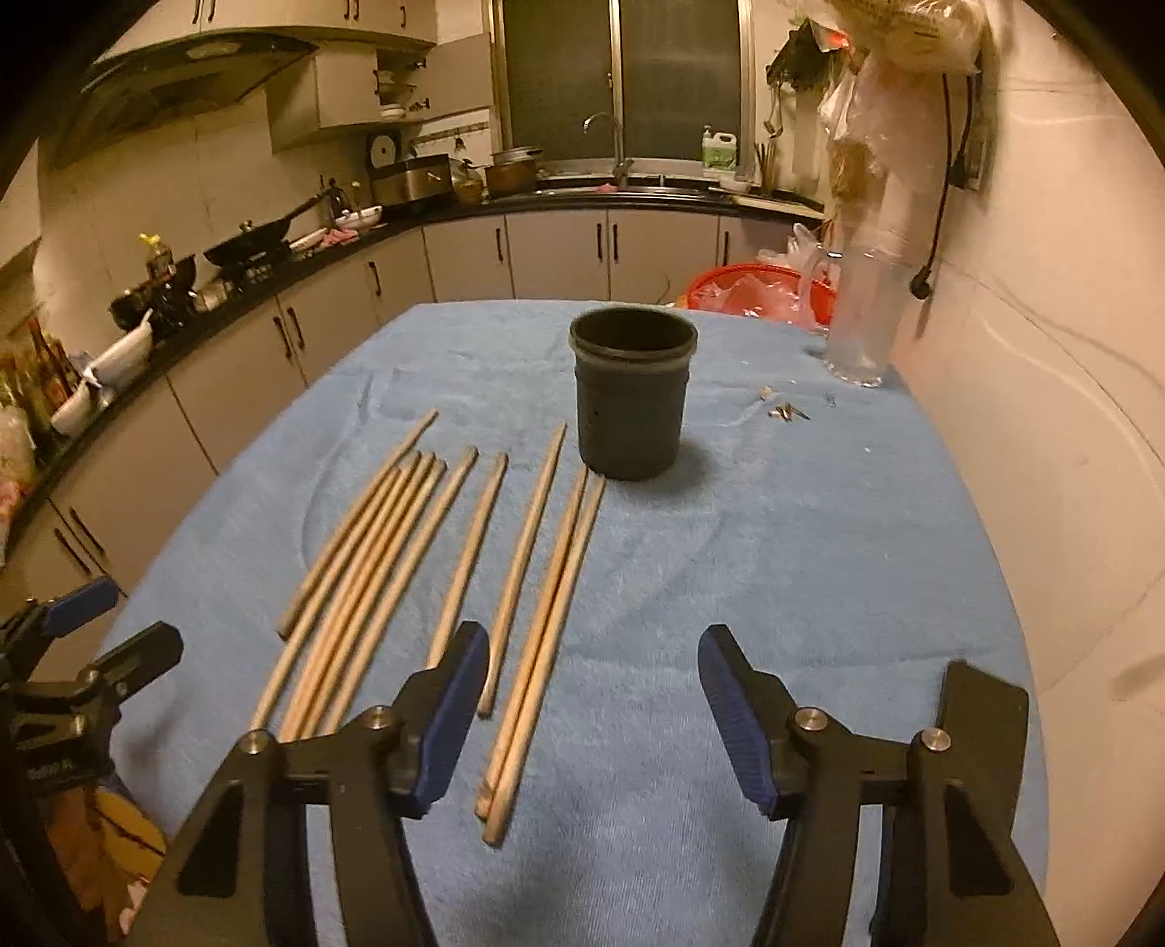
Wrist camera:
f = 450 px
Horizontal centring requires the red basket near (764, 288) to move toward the left.
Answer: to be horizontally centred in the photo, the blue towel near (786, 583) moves left.
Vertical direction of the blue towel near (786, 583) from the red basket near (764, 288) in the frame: down
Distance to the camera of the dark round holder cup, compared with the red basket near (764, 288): closer.
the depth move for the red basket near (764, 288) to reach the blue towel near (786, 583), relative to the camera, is closer
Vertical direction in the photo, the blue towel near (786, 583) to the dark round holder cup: up.
